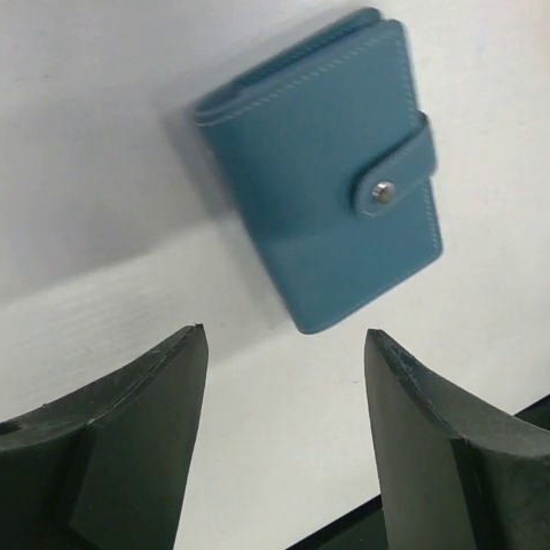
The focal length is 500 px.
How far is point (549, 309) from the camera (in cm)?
34.0
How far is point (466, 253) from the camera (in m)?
0.264
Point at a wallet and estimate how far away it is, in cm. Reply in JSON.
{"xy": [314, 126], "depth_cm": 16.2}
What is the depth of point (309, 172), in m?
0.170
